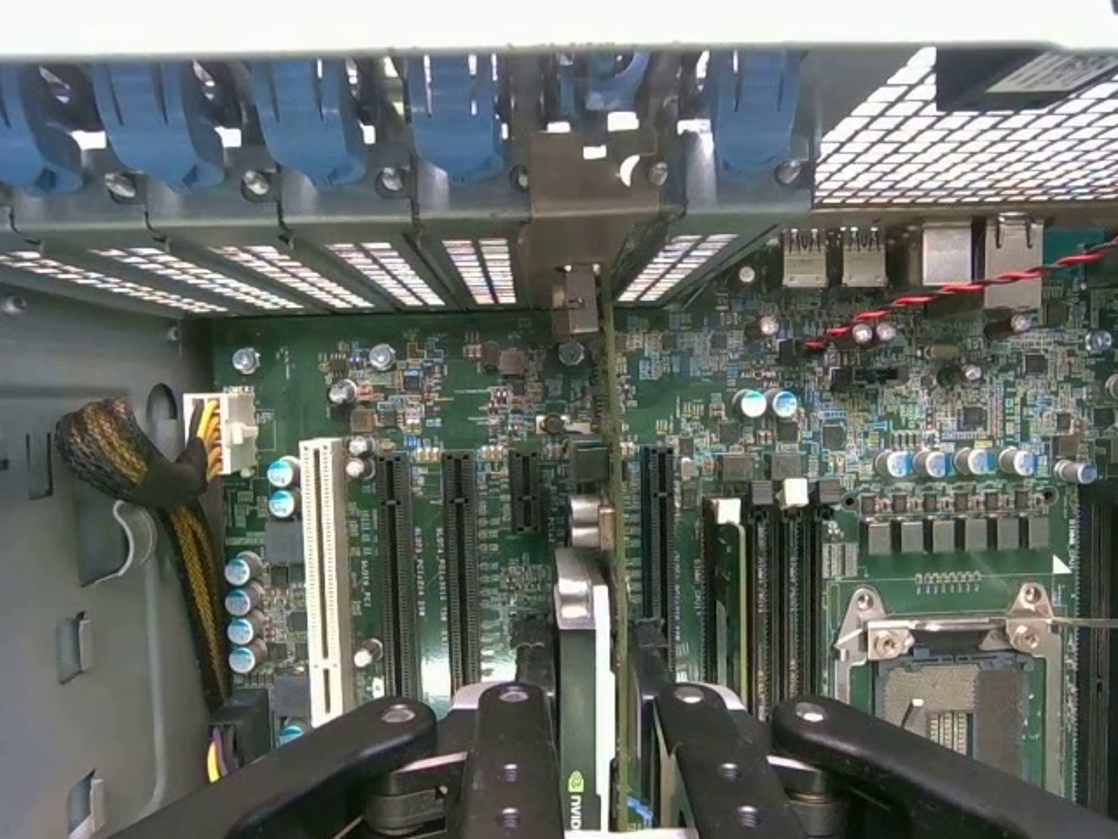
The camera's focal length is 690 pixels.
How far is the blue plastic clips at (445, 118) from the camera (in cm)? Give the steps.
True size ≈ 1.1 cm
Edges: (413, 118), (498, 118)
Size in the image = 498 - 413 = 85 px
Distance = focal length × true size / size in the image = 690 × 1.1 / 85 = 8.9 cm
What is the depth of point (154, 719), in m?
0.187
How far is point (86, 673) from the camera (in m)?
0.160
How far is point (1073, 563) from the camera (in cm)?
22.3
